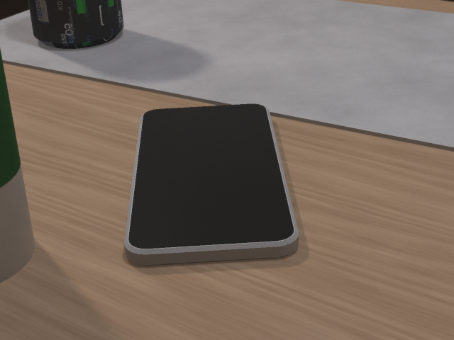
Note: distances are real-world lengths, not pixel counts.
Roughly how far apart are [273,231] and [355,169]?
0.082m

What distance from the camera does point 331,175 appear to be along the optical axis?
15.50 inches

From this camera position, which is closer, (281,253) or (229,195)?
(281,253)

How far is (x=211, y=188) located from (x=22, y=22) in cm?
34.4

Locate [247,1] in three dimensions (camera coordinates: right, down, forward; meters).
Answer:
(0.018, -0.142, 0.674)

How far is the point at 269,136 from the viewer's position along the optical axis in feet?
1.370

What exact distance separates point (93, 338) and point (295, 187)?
0.444 ft

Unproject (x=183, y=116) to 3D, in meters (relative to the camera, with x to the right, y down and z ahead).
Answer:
(-0.024, -0.030, 0.446)

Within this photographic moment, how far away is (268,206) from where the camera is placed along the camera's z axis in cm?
35.2

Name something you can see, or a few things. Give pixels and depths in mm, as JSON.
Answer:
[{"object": "phone", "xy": [208, 188], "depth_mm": 370}]

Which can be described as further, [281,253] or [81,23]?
[81,23]

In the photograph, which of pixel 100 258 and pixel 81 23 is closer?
pixel 100 258

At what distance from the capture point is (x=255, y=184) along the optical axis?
37.1 centimetres

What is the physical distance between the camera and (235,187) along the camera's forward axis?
36.9 cm

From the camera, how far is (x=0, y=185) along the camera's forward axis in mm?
310

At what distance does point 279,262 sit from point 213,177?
0.068 meters

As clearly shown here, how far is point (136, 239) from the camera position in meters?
0.333

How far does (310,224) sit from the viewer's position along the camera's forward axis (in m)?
0.353
